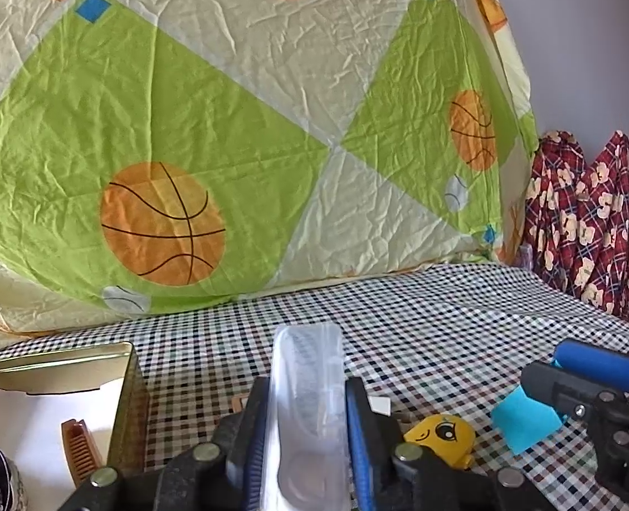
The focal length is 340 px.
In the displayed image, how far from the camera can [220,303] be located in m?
0.459

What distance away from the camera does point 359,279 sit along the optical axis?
53.1cm

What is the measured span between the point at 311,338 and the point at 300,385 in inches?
0.87

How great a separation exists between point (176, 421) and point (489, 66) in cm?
80.2

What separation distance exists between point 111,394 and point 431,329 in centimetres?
35.0

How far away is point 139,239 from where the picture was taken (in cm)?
37.2

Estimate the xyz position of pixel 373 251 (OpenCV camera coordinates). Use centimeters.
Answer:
(9.1, -0.8, 52.4)

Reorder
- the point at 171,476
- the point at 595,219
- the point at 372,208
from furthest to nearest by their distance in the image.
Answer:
the point at 595,219
the point at 372,208
the point at 171,476

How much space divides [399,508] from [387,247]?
19.20 inches

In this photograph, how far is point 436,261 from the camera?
1.910ft

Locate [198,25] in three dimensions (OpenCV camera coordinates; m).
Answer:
(-0.144, -0.302, 0.346)

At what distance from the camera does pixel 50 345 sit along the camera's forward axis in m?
0.340

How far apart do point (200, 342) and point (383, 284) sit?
0.925ft

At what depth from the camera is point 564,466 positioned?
0.155 m

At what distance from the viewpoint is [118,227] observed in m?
0.358

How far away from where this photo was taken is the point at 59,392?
0.243 metres

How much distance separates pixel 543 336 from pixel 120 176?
54.1 cm

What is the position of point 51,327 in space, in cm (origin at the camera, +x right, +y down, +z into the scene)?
(-36.4, 8.7, 36.0)

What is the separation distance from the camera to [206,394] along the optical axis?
0.271m

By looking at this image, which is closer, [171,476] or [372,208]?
[171,476]

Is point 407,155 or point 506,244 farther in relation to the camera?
point 506,244

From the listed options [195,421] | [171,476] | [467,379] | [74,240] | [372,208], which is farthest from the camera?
[372,208]

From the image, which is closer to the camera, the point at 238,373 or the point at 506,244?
the point at 238,373
